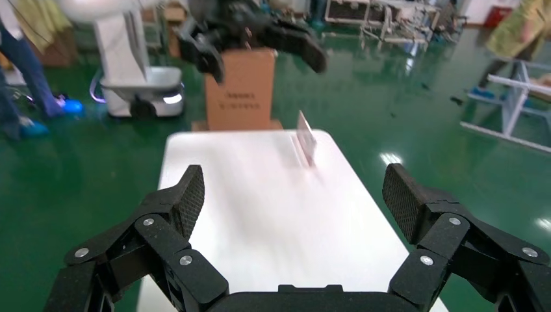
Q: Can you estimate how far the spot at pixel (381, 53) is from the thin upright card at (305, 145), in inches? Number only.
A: 158.8
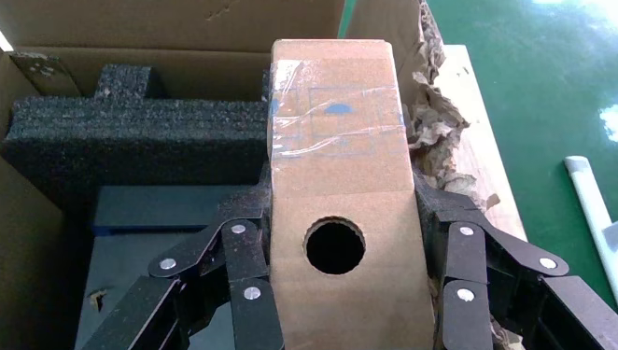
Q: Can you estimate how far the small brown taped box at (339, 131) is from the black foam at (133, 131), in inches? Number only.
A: 9.2
